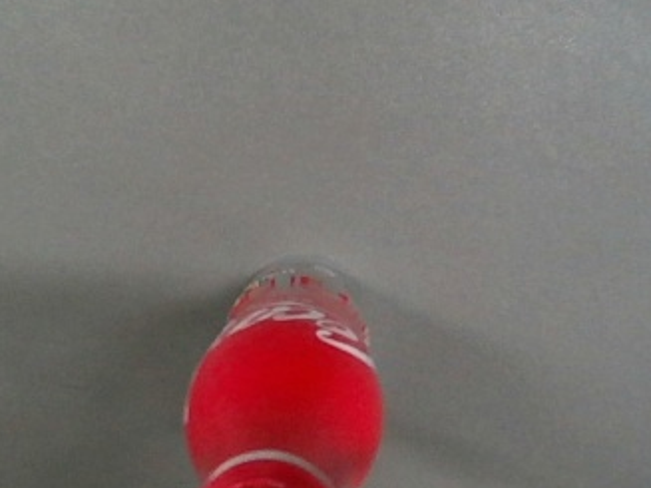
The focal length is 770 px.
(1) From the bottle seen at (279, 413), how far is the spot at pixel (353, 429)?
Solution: I get 1.9 centimeters.
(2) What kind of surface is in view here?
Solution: A plain grey surface
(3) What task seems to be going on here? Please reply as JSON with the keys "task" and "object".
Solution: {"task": "possibly picking up or placing an object", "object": "red bottle"}
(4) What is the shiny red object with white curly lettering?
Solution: A Coca-Cola bottle
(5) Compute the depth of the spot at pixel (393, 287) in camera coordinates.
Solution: About 30.0 centimeters.
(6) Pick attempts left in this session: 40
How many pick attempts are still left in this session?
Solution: There are 40 pick attempts left in this session.
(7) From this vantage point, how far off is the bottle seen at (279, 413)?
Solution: Approximately 16.1 centimeters.
